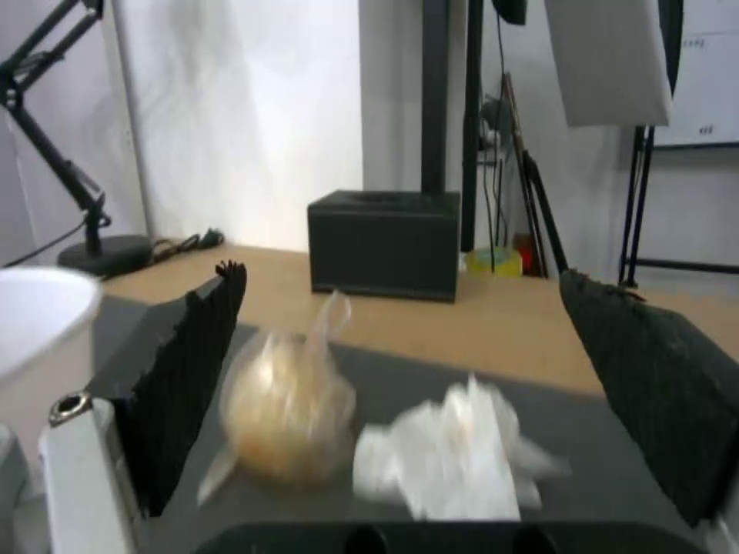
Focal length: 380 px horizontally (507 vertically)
Query: Judging from the image, how far is point (606, 65) from point (682, 127)?
A: 1.17 meters
B: 2.11 meters
Result: A
Query: Find which of point (623, 167) and point (399, 164) lies farther from the camera.
A: point (399, 164)
B: point (623, 167)
Result: B
Query: how far apart point (670, 29) and point (623, 167)
A: 1.31 meters
B: 2.69 meters
C: 5.52 meters
Result: A
Query: which is nearer, point (682, 127) or point (606, 65)
A: point (606, 65)
B: point (682, 127)
Result: A
Query: Which lies at the greater depth: point (240, 398) or point (670, 29)?
A: point (670, 29)
B: point (240, 398)
Result: A
Query: What is the depth value of point (397, 45)?
A: 0.72 meters
B: 0.37 meters
C: 0.19 meters
Result: A
